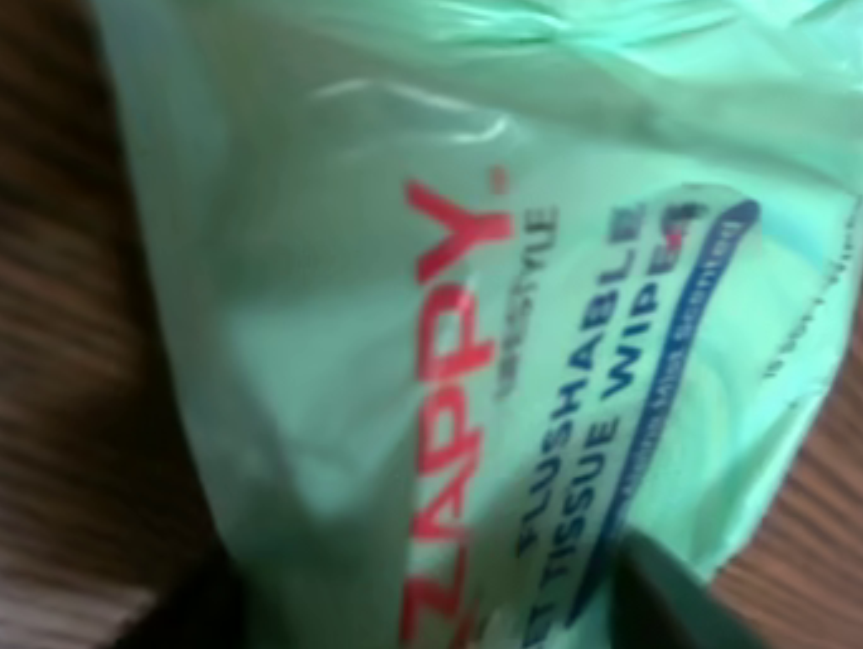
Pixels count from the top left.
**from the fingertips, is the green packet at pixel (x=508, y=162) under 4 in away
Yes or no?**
yes

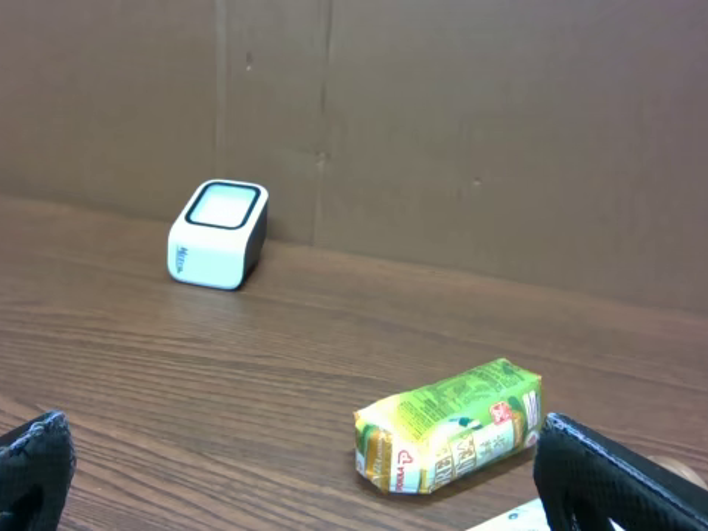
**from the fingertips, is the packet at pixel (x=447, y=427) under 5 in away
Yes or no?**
no

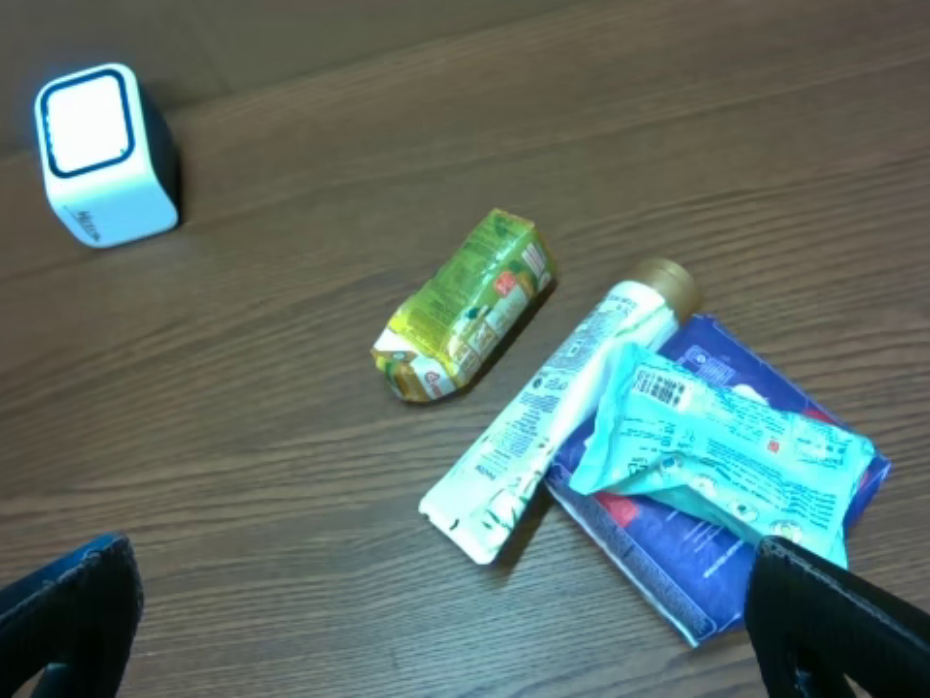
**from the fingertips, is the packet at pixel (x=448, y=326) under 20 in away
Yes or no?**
yes

